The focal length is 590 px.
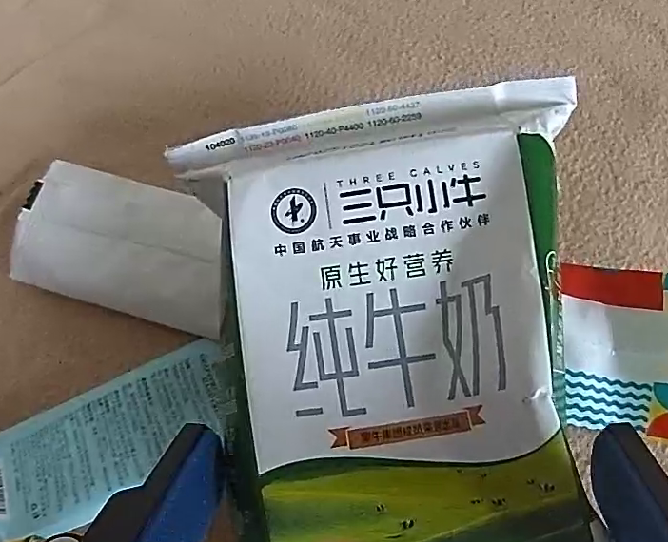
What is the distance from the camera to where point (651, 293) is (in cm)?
12.4

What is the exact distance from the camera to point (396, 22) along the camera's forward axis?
19.5 cm

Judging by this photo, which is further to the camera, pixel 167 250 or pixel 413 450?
pixel 167 250

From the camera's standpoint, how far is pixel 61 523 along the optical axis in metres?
0.120

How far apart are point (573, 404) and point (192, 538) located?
0.287 ft

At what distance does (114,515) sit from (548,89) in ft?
0.384

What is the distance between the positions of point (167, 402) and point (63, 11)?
192 millimetres

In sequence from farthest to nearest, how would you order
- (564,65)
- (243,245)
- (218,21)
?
(218,21) > (564,65) > (243,245)

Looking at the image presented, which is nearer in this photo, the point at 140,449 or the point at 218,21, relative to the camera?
the point at 140,449

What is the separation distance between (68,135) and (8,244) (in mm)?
45

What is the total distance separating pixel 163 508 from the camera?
8.6 centimetres

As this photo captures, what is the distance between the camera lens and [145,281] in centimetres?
15.0

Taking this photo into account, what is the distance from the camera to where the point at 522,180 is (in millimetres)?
107

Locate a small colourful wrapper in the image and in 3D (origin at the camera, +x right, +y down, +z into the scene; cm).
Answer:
(639, 358), at (7.1, 2.1, 12.2)

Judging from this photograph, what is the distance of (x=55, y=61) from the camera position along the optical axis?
21.1cm

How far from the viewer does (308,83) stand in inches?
7.32

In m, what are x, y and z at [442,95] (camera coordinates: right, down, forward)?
(0.022, -0.037, 0.119)

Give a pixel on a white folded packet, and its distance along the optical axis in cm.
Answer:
[116,253], 15.4 cm

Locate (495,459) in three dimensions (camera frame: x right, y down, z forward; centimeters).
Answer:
(2.8, 3.3, 9.7)
